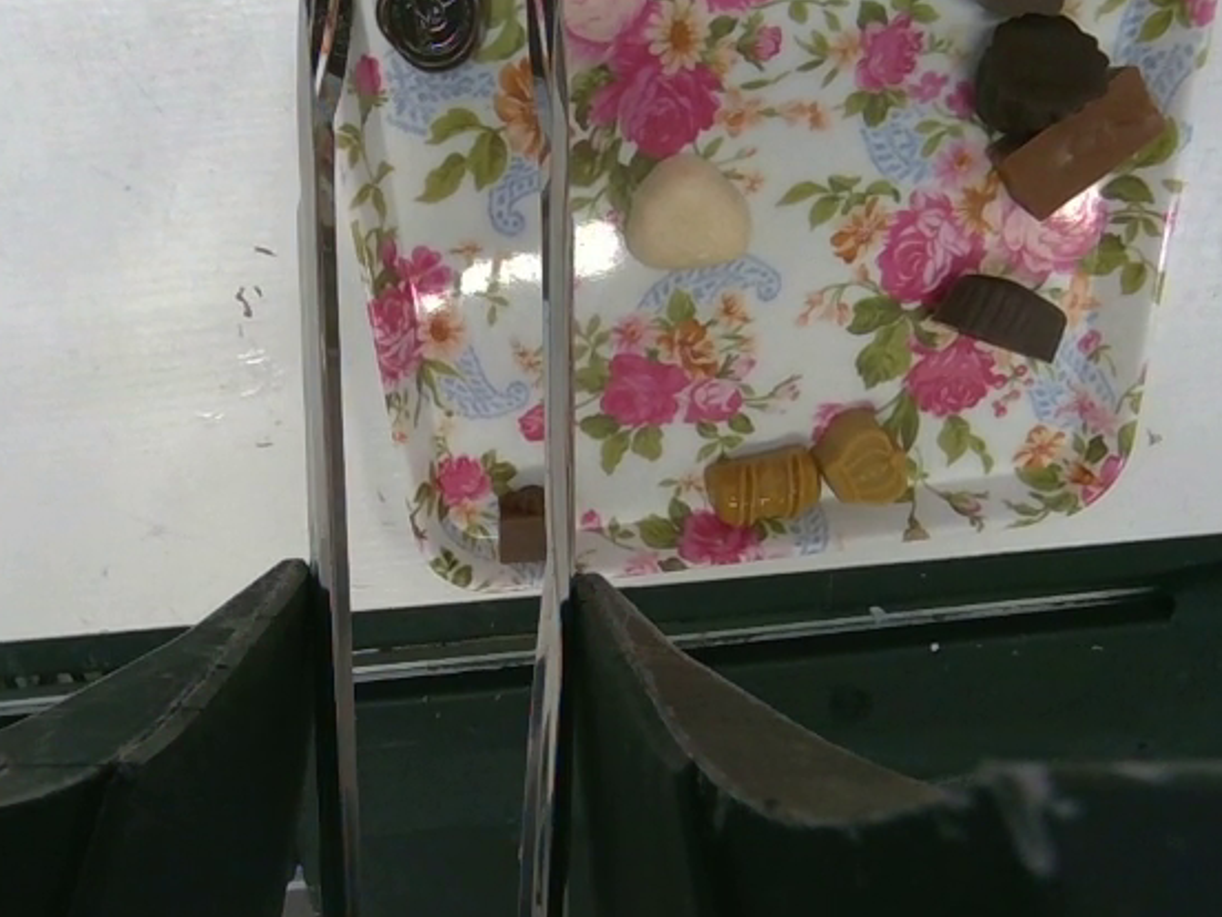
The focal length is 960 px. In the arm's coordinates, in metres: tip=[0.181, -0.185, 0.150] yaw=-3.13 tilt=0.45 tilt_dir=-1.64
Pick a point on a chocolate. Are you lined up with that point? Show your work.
Chocolate: pixel (1090, 145)
Going straight down, the gripper lands at: (445, 334)
Offset right in the image ≈ 0.163 m
Offset up in the image ≈ 0.054 m
Image right, in the arm's axes = (cos(yaw), sin(yaw)) = (cos(-3.13), sin(-3.13)) = (-1.000, -0.012)
Image up, in the arm's axes = (-sin(yaw), cos(yaw)) = (0.012, -1.000)
Move = offset right × image right + offset up × image up = 0.163 × (-1.000, -0.012) + 0.054 × (0.012, -1.000) = (-0.162, -0.056) m
Target = tip + move = (0.181, -0.185) + (-0.162, -0.056) = (0.019, -0.241) m
Length of the move = √((-0.162)² + (-0.056)²) = 0.171 m
Lined up (within 0.02 m)? 0.171 ≥ 0.02, so no
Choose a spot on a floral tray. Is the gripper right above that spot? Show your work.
Floral tray: pixel (771, 52)
Going straight down, the gripper lands at: (445, 334)
Offset right in the image ≈ 0.084 m
Offset up in the image ≈ 0.074 m
Image right, in the arm's axes = (cos(yaw), sin(yaw)) = (cos(-3.13), sin(-3.13)) = (-1.000, -0.012)
Image up, in the arm's axes = (-sin(yaw), cos(yaw)) = (0.012, -1.000)
Move = offset right × image right + offset up × image up = 0.084 × (-1.000, -0.012) + 0.074 × (0.012, -1.000) = (-0.083, -0.075) m
Target = tip + move = (0.181, -0.185) + (-0.083, -0.075) = (0.098, -0.260) m
Length of the move = √((-0.083)² + (-0.075)²) = 0.112 m
Lined up (within 0.02 m)? 0.112 ≥ 0.02, so no
